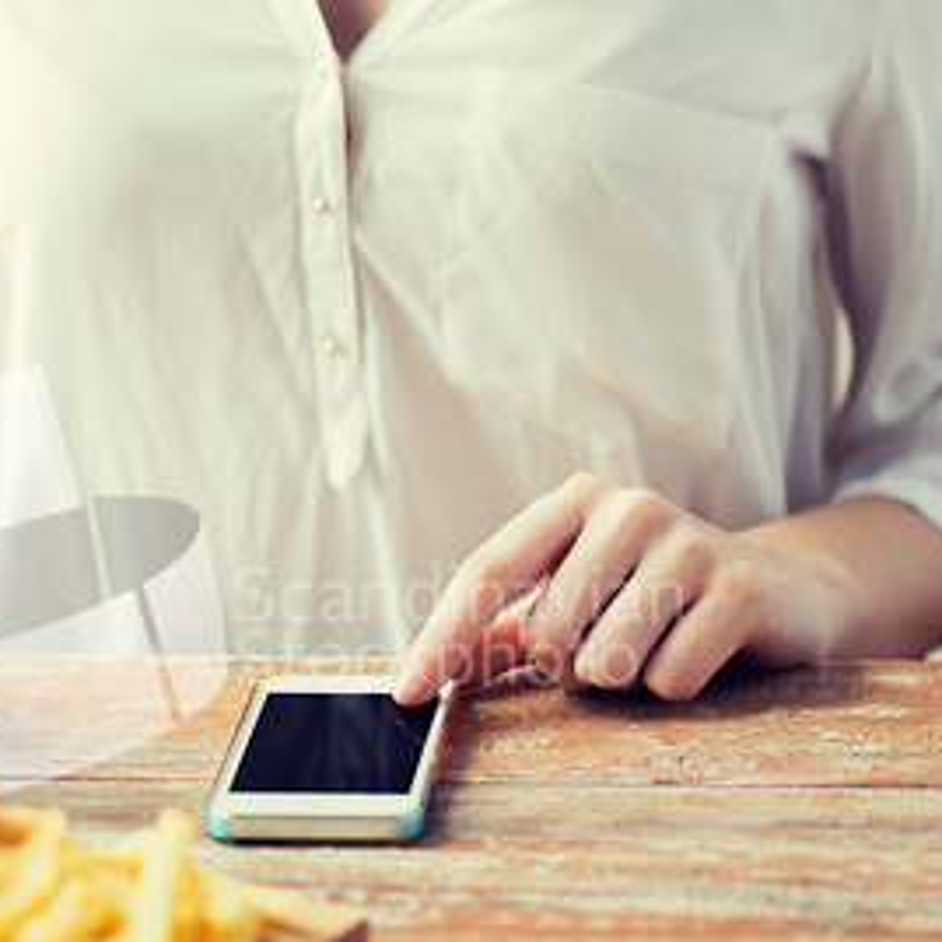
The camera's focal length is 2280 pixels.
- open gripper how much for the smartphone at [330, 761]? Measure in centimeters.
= 4.9
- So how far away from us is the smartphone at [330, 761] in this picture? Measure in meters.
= 0.680
